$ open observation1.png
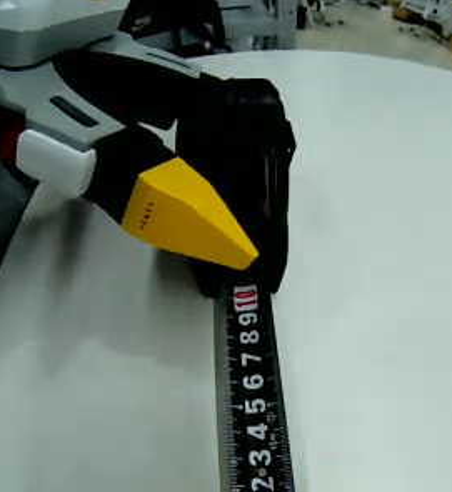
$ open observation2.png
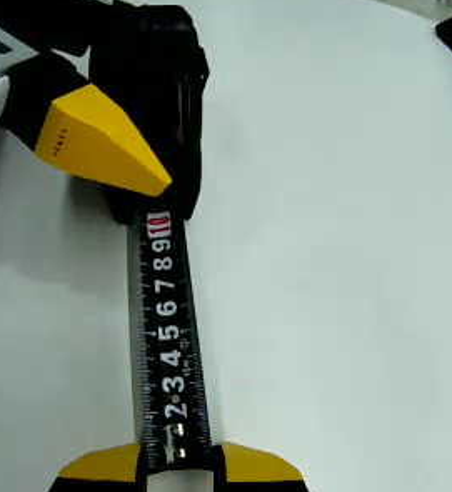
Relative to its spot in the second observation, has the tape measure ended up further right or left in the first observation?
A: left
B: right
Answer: B
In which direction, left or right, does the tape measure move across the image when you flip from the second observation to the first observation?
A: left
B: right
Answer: B
